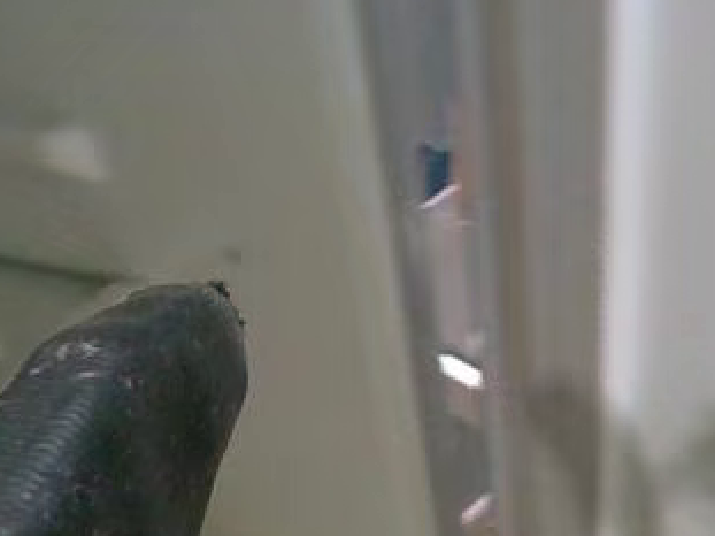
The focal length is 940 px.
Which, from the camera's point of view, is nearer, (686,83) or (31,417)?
(31,417)

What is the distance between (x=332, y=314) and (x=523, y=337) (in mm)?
56

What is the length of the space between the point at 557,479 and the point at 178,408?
219 mm

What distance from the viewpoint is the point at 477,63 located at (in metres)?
0.21

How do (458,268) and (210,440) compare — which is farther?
(458,268)

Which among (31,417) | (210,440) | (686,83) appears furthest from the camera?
(686,83)

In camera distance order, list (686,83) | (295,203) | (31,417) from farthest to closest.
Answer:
(295,203)
(686,83)
(31,417)

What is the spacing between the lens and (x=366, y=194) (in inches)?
9.45

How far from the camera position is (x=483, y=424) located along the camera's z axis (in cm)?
28.7

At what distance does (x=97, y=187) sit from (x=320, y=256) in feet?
0.22

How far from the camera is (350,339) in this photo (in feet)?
0.91

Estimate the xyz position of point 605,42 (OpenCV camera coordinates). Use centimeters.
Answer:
(5.0, -4.6, 18.5)

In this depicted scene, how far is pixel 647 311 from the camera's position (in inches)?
8.93

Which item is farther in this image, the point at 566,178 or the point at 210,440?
the point at 566,178

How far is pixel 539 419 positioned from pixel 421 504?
0.226ft

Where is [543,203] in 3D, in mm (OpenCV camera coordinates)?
(45, -15, 221)

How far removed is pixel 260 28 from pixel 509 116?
6.0 centimetres

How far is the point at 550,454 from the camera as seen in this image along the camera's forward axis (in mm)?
278

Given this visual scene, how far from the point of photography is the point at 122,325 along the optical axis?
0.284ft

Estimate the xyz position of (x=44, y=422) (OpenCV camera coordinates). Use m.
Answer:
(-0.022, 0.011, 0.071)

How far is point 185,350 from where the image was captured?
3.49 inches

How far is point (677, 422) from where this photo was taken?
24.8cm

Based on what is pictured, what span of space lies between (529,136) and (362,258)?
0.210ft
